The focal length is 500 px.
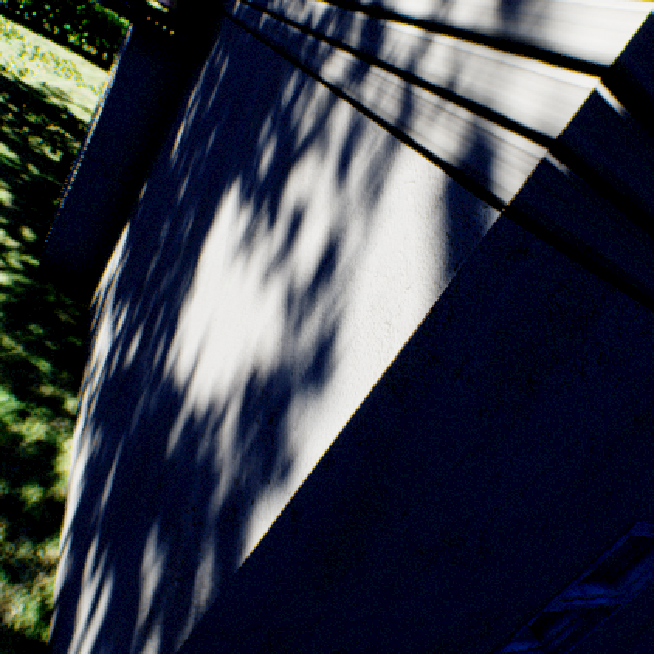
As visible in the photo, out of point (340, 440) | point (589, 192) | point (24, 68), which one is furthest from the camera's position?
point (24, 68)

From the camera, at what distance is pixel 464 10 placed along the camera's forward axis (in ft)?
4.72

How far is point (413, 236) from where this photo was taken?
1350mm

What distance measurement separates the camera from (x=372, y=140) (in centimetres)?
167

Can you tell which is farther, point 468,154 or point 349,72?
point 349,72

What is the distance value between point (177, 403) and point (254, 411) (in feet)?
2.80

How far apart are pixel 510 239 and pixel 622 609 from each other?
143 inches

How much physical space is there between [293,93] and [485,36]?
133cm

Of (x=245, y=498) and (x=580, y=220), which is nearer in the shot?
(x=580, y=220)

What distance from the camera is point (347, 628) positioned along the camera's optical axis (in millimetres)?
2164

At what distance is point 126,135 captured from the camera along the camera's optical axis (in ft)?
17.8

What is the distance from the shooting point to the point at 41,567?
3491 mm

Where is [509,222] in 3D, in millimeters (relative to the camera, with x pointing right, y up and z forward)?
(430, 248, 1130)

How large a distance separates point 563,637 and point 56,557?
3597mm

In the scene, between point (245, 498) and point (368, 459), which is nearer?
point (368, 459)

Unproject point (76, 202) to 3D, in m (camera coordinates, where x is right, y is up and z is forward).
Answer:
(-2.81, 1.42, 5.70)

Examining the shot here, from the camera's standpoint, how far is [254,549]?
1595 mm

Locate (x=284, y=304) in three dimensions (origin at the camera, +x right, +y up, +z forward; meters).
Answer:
(-0.16, 0.09, 1.88)

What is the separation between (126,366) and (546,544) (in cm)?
287

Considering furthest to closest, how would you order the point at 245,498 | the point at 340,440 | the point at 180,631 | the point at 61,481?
the point at 61,481 > the point at 180,631 > the point at 245,498 > the point at 340,440

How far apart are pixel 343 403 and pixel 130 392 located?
232 cm

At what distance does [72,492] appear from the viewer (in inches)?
152

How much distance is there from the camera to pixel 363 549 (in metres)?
1.81
